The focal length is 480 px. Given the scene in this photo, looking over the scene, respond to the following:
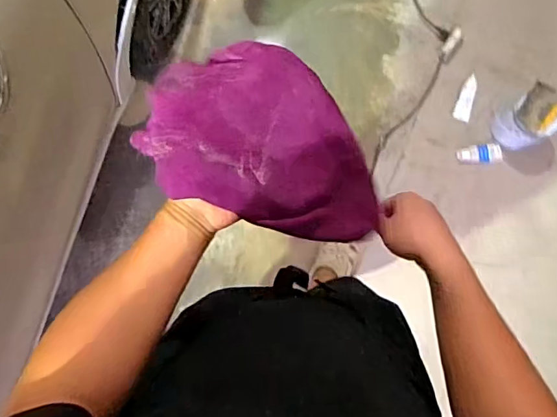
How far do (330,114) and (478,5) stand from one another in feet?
4.047

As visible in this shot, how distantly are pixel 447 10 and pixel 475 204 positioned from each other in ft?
2.008

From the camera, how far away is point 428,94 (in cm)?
146.8

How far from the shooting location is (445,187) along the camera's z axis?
4.742 ft

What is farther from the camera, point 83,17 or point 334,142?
point 83,17

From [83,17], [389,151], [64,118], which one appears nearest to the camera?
[83,17]

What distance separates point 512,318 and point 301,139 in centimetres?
116.9

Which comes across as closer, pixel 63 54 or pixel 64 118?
pixel 63 54

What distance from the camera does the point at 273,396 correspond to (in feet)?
1.857

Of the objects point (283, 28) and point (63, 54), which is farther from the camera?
point (283, 28)

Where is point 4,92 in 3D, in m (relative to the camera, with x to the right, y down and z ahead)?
(-0.291, -0.125, 0.489)

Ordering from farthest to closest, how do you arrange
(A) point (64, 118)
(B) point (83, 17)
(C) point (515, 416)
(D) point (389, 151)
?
(D) point (389, 151) > (A) point (64, 118) > (B) point (83, 17) > (C) point (515, 416)

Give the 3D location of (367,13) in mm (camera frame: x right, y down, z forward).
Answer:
(288, -637, 1511)

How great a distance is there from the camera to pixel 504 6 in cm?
147.3

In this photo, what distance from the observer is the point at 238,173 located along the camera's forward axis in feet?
1.594

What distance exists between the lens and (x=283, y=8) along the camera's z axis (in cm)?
152.2

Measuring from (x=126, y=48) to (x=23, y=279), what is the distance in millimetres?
546

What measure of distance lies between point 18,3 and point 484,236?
4.269 feet

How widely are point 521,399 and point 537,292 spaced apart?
108.6cm

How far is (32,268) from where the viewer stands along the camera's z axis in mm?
1010

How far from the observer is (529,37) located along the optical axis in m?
1.447

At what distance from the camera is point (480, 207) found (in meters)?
1.449

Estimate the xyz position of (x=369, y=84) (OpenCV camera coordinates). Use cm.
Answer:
(28.2, -39.5, 149.3)
